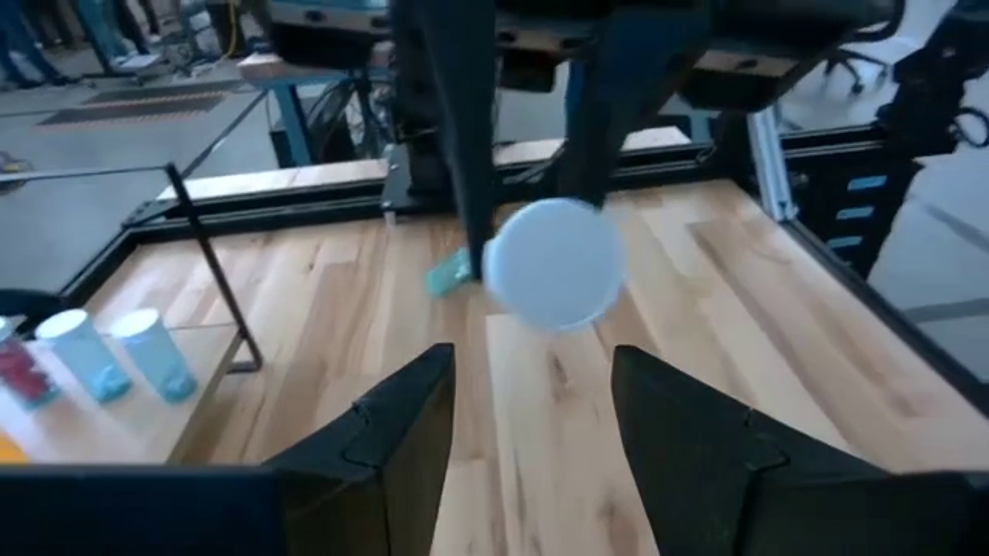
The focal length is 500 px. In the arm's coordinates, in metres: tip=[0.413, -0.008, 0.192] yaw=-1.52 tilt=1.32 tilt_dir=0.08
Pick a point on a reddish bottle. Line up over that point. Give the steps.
Reddish bottle: at (25, 379)
Spot straight below the gripper: (544, 369)
Offset right in the image ≈ -0.334 m
Offset up in the image ≈ 0.150 m
Image right, in the arm's axes = (cos(yaw), sin(yaw)) = (cos(-1.52), sin(-1.52)) = (0.051, -0.999)
Image up, in the arm's axes = (-sin(yaw), cos(yaw)) = (0.999, 0.051)
Move = offset right · image right + offset up · image up = -0.334 · (0.051, -0.999) + 0.150 · (0.999, 0.051) = (0.133, 0.341) m
Target = tip + move = (0.413, -0.008) + (0.133, 0.341) = (0.546, 0.333) m
Length of the move = √(0.133² + 0.341²) = 0.366 m
Already lined up (within 0.02 m)? 0.366 ≥ 0.02, so no
